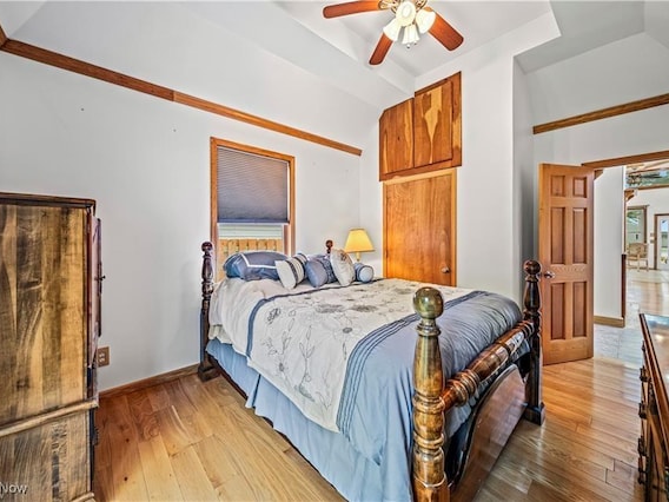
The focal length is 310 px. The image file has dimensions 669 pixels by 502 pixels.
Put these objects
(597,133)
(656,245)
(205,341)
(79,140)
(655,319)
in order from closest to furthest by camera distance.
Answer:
(655,319)
(79,140)
(205,341)
(597,133)
(656,245)

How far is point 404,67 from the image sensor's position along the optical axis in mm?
3407

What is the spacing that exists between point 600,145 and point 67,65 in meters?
4.79

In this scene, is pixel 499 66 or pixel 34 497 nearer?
pixel 34 497

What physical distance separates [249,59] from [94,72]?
115cm

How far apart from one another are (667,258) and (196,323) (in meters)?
14.0

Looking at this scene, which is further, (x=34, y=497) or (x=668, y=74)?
(x=668, y=74)

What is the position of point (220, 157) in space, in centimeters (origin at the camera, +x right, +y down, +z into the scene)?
(-109, -90, 296)

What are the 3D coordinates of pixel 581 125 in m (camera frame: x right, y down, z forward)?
(2.70, -1.37, 3.29)

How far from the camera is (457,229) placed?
3.36 m

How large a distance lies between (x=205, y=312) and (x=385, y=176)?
2.76m

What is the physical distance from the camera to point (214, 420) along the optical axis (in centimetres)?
208

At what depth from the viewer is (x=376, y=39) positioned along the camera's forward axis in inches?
114

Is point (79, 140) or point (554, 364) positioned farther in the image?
point (554, 364)

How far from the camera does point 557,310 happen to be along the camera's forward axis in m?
3.05

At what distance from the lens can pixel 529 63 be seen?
2.97 m

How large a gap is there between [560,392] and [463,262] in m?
1.42

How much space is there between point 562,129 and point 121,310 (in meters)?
4.72

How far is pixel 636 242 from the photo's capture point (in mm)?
9962

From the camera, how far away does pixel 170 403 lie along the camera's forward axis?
2285 millimetres

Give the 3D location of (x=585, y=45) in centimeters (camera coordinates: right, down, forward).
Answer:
(230, -187, 274)

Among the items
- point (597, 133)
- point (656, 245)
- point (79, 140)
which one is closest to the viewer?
point (79, 140)

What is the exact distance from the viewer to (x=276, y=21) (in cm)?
234
